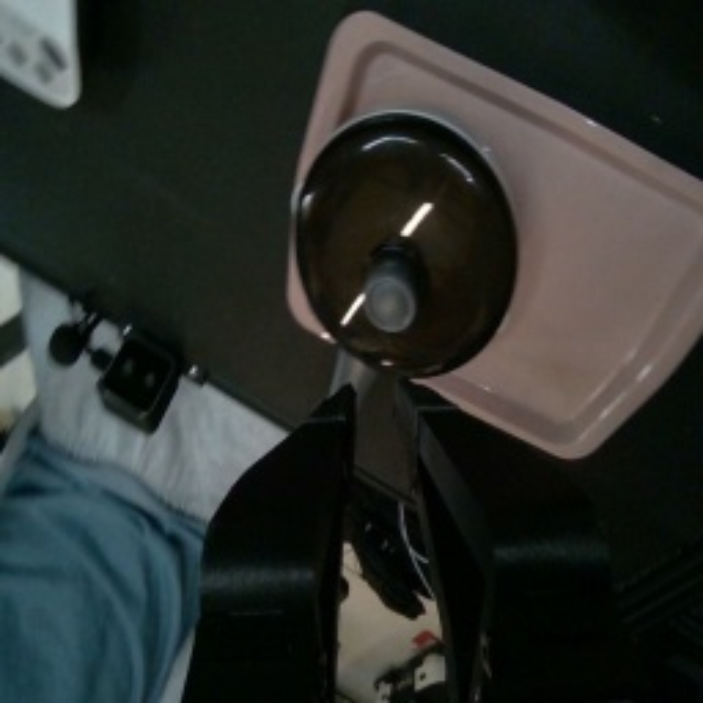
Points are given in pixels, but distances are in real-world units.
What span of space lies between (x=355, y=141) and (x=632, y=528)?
29.4 centimetres

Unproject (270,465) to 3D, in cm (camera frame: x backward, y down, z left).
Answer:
(-9.2, 1.9, 1.8)

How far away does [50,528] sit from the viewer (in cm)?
49.5

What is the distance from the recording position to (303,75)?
235 millimetres

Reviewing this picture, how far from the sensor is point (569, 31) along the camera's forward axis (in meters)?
0.195

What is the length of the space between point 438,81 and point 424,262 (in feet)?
0.235

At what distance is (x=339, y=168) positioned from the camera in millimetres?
204

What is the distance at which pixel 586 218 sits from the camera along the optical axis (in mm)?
228

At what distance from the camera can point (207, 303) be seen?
0.332m

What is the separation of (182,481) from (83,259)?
0.201 meters

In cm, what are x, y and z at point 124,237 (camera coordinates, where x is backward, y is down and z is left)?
(-32.5, -6.4, 17.3)

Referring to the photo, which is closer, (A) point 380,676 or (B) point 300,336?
(B) point 300,336

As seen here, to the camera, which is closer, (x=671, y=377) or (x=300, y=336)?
(x=671, y=377)

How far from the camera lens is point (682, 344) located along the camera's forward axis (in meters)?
0.238

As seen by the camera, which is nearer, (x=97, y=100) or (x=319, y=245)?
(x=319, y=245)

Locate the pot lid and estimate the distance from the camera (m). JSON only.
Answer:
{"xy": [399, 234], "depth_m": 0.207}

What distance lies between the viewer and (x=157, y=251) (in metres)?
0.322

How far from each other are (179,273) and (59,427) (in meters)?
0.274

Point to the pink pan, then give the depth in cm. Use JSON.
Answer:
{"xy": [564, 319], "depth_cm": 25.8}
